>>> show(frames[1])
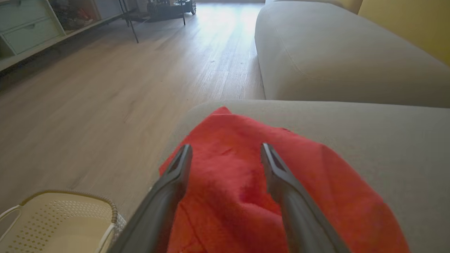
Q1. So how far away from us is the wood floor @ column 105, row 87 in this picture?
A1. 114.9 cm

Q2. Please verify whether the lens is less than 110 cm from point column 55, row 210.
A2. Yes

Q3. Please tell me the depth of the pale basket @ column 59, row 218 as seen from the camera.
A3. 50.3 cm

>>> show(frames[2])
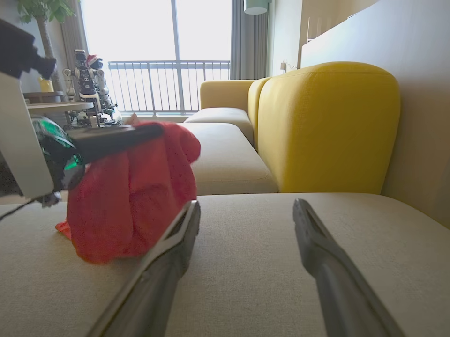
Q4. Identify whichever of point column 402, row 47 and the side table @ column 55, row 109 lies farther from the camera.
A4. The side table @ column 55, row 109

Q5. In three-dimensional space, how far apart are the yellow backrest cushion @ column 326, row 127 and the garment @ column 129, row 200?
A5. 55.7 cm

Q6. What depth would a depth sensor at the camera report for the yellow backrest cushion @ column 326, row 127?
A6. 63.9 cm

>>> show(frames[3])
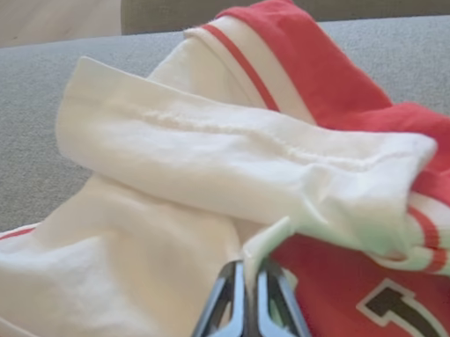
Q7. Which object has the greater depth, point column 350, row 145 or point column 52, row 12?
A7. Point column 52, row 12

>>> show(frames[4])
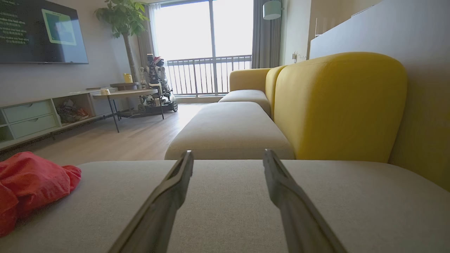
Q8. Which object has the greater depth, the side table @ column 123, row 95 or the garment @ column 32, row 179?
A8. The side table

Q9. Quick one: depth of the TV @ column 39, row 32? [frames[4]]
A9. 188.7 cm

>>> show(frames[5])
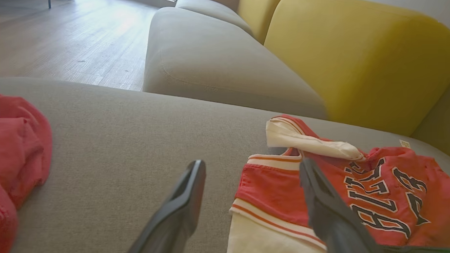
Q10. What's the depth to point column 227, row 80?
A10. 68.4 cm

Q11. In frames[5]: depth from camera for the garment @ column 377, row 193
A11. 28.0 cm

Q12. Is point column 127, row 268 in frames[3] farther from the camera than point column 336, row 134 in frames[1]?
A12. No

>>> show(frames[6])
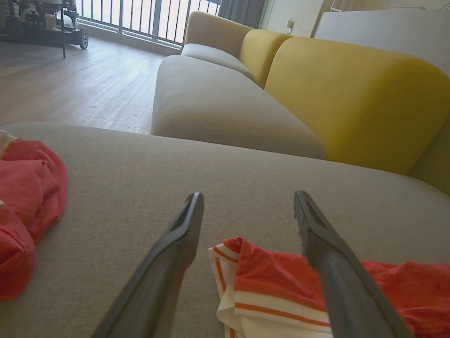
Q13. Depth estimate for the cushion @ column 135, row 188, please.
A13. 28.9 cm

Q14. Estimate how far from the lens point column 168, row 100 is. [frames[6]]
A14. 75.8 cm

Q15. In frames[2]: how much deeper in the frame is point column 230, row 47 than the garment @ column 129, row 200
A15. 344.4 cm

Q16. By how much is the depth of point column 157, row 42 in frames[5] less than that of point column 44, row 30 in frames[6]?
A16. 134.6 cm

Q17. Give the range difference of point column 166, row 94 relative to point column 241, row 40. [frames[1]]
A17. -63.3 cm

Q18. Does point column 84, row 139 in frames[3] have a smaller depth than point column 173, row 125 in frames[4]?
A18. Yes

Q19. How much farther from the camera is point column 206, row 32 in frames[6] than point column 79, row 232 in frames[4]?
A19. 233.5 cm

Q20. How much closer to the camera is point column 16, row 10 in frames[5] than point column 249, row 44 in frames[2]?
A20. 171.5 cm

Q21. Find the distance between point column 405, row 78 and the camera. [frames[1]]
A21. 49.2 cm

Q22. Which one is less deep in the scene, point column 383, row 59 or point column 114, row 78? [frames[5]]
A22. Point column 383, row 59

